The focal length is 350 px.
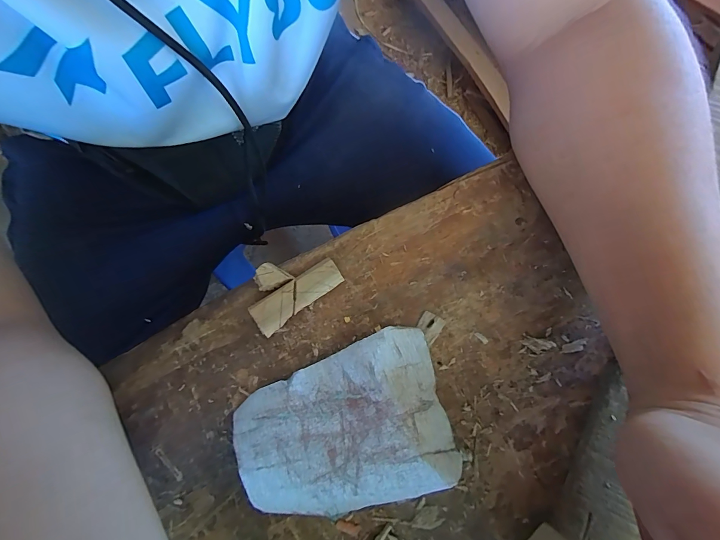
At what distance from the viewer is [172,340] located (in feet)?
0.752

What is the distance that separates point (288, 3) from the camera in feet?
0.762

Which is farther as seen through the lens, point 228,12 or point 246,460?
point 228,12

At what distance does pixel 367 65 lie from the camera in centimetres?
43.4

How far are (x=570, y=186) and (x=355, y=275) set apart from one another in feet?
0.450

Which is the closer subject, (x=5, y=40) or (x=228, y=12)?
(x=5, y=40)

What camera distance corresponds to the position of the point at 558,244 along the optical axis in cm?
23.4

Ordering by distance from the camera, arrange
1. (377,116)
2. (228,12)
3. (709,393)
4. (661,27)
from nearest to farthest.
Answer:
(709,393), (661,27), (228,12), (377,116)

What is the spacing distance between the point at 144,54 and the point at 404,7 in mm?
1276

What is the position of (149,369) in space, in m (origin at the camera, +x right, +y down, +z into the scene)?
(-0.132, 0.063, 0.223)

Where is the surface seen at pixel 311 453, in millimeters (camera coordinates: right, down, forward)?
(-26, 100, 193)

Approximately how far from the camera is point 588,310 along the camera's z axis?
22.2 centimetres

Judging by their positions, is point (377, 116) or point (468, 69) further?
point (468, 69)

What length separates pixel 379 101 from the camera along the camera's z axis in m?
0.430

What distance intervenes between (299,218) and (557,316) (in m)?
0.306

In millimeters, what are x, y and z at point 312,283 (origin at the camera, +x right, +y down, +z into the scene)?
(-30, 9, 226)

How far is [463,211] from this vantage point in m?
0.244

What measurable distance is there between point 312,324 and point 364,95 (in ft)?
1.044

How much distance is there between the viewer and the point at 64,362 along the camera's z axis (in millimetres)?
202

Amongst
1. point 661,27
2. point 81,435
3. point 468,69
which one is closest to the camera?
point 81,435

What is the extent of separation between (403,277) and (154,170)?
0.328 m

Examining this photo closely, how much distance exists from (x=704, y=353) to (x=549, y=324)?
0.083m

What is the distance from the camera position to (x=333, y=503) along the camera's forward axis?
0.189m
